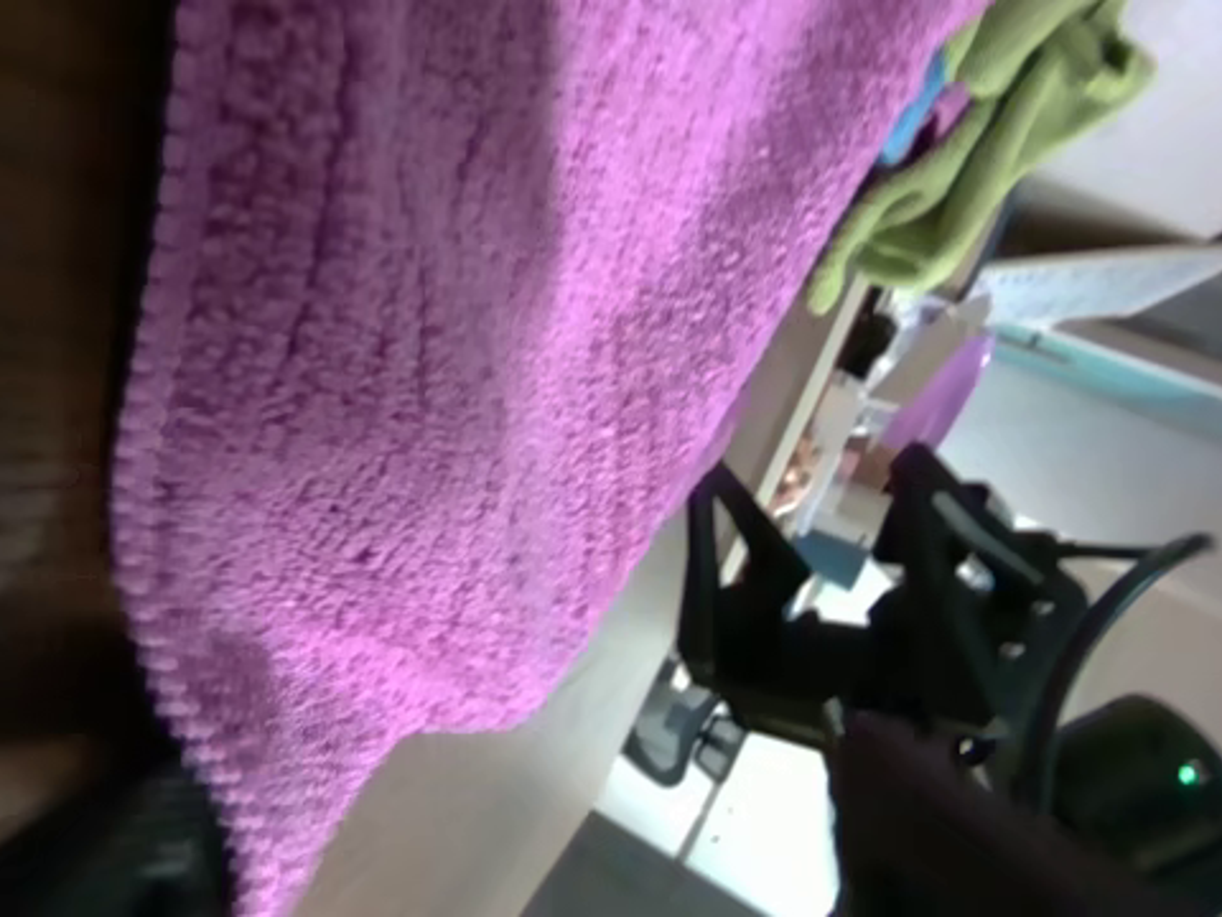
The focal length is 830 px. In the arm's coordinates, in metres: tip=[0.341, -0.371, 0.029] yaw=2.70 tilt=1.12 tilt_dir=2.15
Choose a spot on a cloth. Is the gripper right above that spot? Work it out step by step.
Cloth: pixel (502, 194)
Going straight down, the gripper lands at: (336, 652)
Gap right in the picture ≈ 0.054 m
Gap up in the picture ≈ 0.030 m
Picture right, in the arm's axes = (cos(yaw), sin(yaw)) = (cos(2.70), sin(2.70)) = (-0.904, 0.427)
Picture up, in the arm's axes = (-sin(yaw), cos(yaw)) = (-0.427, -0.904)
Move = gap right · picture right + gap up · picture up = 0.054 · (-0.904, 0.427) + 0.030 · (-0.427, -0.904) = (-0.062, -0.004) m
New position = tip + move = (0.341, -0.371) + (-0.062, -0.004) = (0.279, -0.375) m
Length of the move = √((-0.062)² + (-0.004)²) = 0.062 m
Lined up (within 0.02 m)? 0.062 ≥ 0.02, so no
